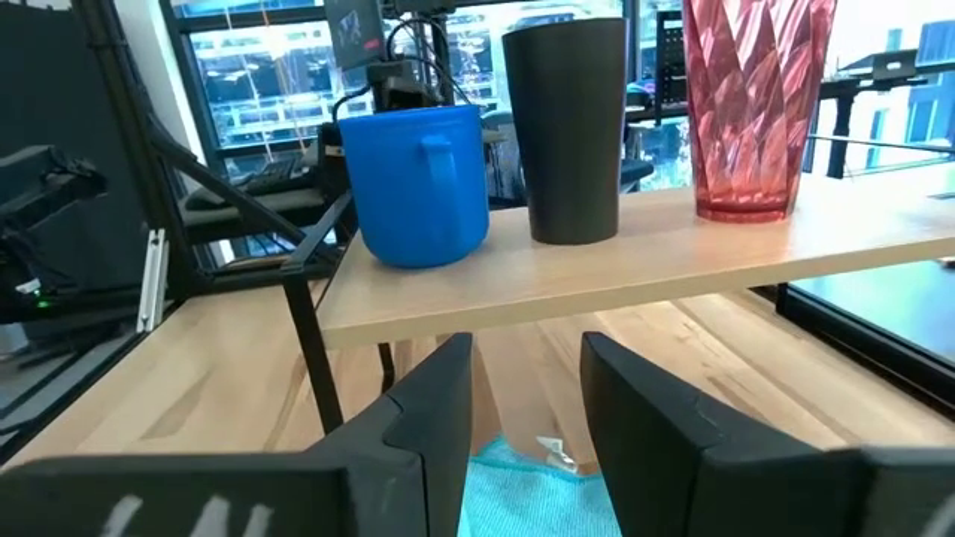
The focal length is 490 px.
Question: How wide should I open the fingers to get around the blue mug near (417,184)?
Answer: Around 7.9 cm across.

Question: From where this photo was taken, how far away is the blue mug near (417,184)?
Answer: Somewhere near 26.5 cm.

